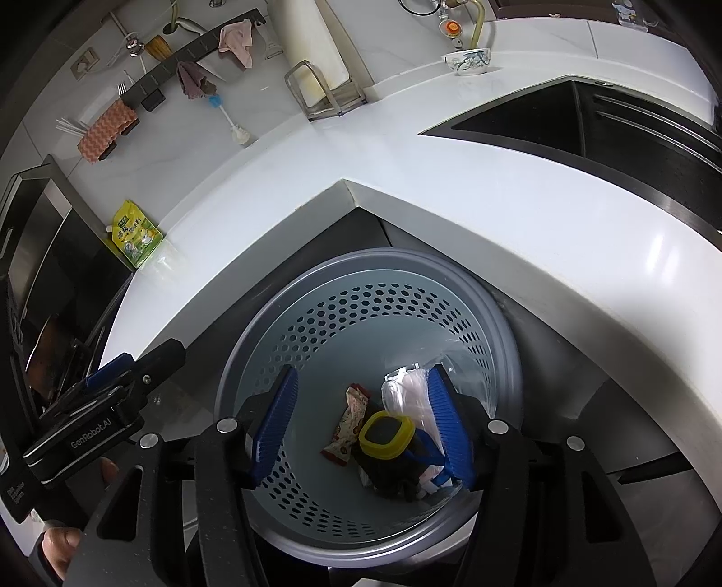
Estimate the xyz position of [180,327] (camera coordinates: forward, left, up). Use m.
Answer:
(0.242, 0.187, -0.019)

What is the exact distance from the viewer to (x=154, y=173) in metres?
0.537

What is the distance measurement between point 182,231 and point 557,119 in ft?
2.188

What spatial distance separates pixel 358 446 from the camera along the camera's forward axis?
0.345 meters

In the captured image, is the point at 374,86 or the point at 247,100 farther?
the point at 247,100

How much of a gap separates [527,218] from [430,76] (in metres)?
0.644

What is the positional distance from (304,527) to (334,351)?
220mm

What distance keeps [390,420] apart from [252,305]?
0.748 ft

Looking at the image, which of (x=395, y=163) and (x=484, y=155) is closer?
(x=484, y=155)

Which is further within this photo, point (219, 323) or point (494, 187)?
point (219, 323)

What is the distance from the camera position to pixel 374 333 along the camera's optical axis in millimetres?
341

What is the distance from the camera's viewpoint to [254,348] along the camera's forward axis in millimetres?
280

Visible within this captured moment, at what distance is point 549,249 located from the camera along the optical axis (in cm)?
10.2

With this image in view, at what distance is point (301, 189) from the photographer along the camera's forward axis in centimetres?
27.1

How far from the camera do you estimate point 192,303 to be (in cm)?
23.8

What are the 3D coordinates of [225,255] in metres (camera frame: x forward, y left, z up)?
(0.255, 0.139, 0.053)

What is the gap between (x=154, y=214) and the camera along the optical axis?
0.599 meters

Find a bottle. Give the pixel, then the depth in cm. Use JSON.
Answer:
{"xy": [386, 436], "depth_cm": 33.3}
